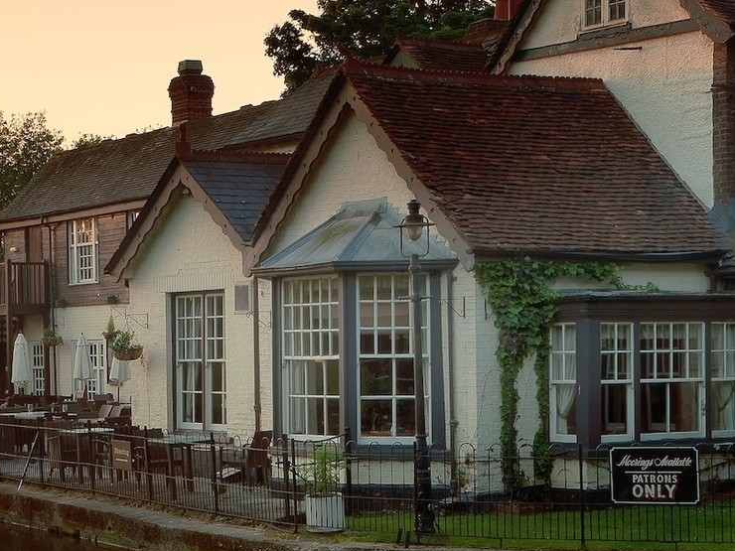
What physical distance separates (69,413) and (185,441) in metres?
7.70

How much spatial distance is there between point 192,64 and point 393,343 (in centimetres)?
2207

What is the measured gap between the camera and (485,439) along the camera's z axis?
2149 centimetres

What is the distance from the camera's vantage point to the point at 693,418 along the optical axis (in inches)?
869

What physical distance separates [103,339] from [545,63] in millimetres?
13455

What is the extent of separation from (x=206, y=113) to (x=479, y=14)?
46.7 feet

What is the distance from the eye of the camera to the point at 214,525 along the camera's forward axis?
20.8 metres

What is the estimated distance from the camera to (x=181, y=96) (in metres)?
42.8

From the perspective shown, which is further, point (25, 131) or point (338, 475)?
point (25, 131)

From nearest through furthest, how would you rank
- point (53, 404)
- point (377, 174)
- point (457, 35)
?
point (377, 174), point (53, 404), point (457, 35)

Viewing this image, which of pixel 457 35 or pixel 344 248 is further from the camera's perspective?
pixel 457 35

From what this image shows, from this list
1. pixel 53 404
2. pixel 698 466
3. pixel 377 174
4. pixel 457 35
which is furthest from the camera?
pixel 457 35

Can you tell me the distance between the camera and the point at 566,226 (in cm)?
2237

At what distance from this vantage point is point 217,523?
20.9 metres

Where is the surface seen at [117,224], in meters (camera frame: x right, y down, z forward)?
(-6.04, -1.22, 38.97)

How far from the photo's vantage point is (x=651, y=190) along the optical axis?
78.9 feet

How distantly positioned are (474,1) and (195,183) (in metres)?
31.1

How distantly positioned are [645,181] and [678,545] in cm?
784

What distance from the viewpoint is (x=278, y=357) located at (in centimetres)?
2350

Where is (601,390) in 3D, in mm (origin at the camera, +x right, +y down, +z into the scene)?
(3096, 1534, 21548)

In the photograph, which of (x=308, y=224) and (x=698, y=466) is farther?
(x=308, y=224)

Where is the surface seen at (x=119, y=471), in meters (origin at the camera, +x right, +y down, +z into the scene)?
(-3.79, 2.99, 24.47)

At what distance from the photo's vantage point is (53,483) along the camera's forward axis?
26.2 meters
